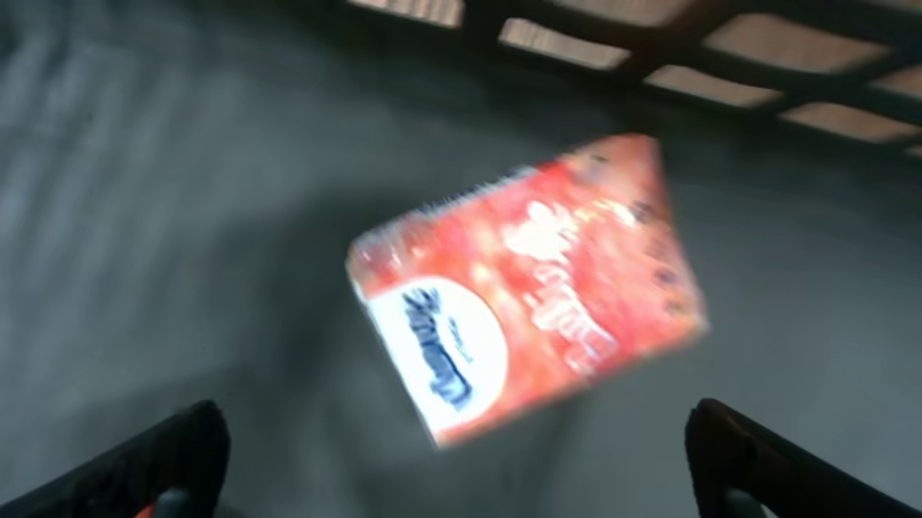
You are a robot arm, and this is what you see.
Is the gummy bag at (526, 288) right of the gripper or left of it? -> right
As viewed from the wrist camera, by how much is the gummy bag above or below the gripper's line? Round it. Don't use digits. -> up two centimetres
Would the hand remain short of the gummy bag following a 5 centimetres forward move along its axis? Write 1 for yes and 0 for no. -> 0
